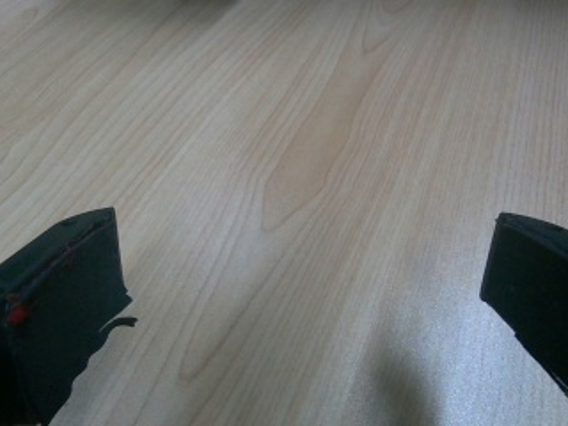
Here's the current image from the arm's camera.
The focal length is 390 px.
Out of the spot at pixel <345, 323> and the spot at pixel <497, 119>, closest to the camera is the spot at pixel <345, 323>.
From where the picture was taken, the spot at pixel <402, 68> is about 0.206m away.
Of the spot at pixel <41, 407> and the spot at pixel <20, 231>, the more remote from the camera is the spot at pixel <20, 231>.
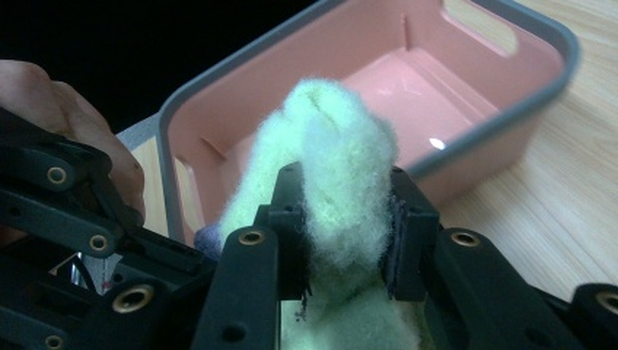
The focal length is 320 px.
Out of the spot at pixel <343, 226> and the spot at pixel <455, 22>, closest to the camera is the spot at pixel <343, 226>.
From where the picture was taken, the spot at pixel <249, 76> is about 0.299m away.
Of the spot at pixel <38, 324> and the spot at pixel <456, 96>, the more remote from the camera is the spot at pixel <456, 96>.
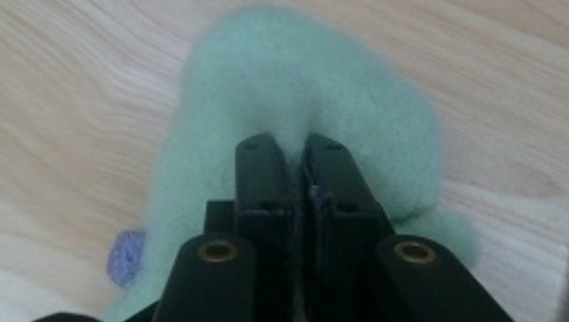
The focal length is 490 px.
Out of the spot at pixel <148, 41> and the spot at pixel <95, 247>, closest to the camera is the spot at pixel <95, 247>.
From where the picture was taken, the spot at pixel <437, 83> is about 0.173m away.
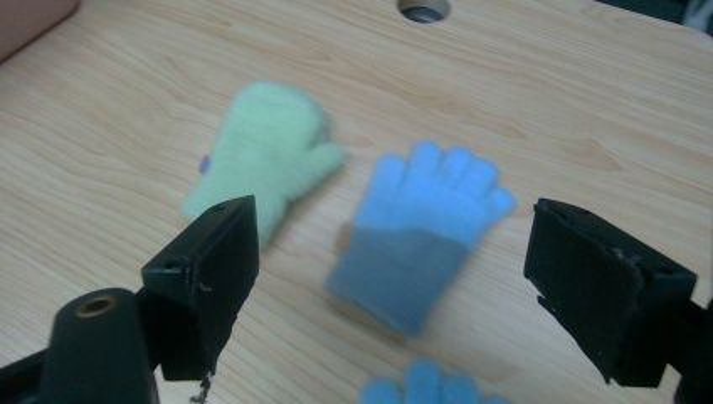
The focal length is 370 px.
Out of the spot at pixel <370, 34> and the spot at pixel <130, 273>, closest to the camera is the spot at pixel <130, 273>.
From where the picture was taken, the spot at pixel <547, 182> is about 0.247m away.
